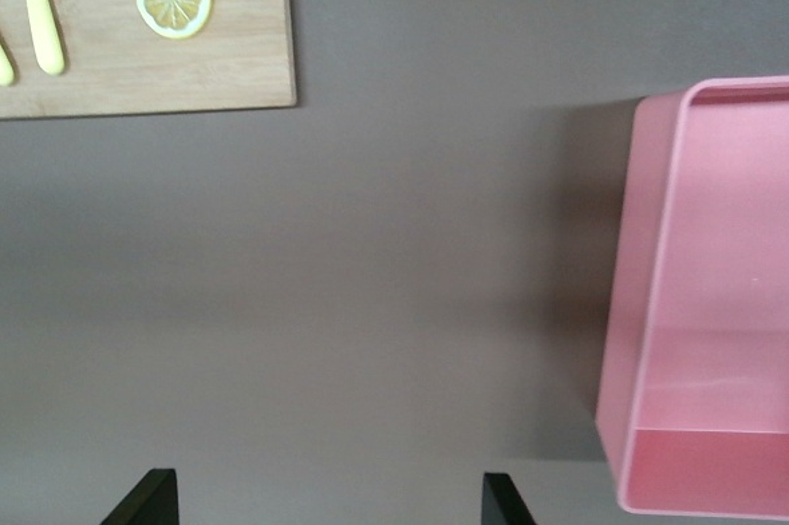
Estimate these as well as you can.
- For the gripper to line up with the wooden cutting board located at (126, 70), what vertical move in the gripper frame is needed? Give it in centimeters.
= up: 21.0
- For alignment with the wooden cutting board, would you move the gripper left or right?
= left
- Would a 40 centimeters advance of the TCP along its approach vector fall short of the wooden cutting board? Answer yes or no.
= No.
